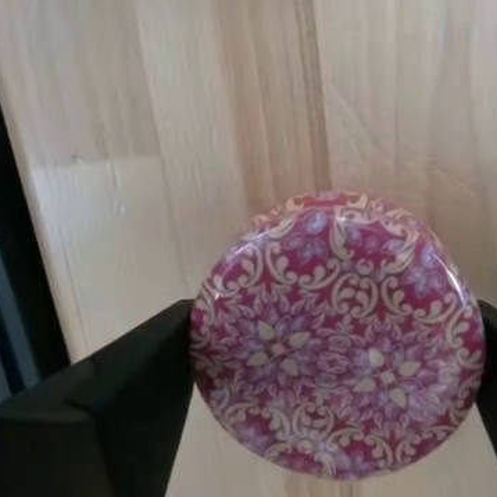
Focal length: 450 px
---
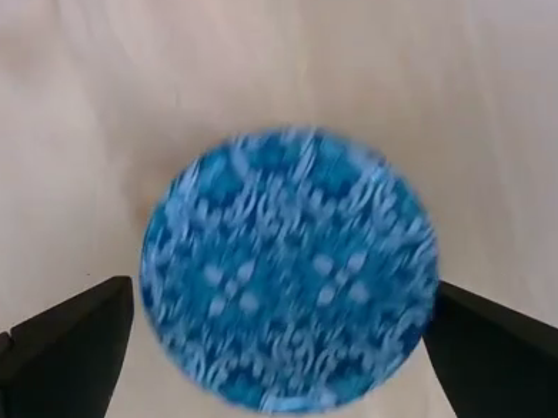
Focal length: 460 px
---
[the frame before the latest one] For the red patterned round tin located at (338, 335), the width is 58 mm.
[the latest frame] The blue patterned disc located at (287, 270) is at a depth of 95 mm.
